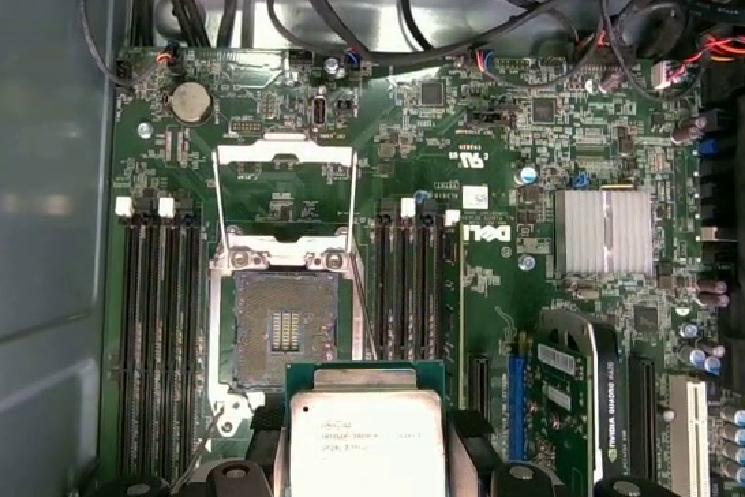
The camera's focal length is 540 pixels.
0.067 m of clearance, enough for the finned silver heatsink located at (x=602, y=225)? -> Yep
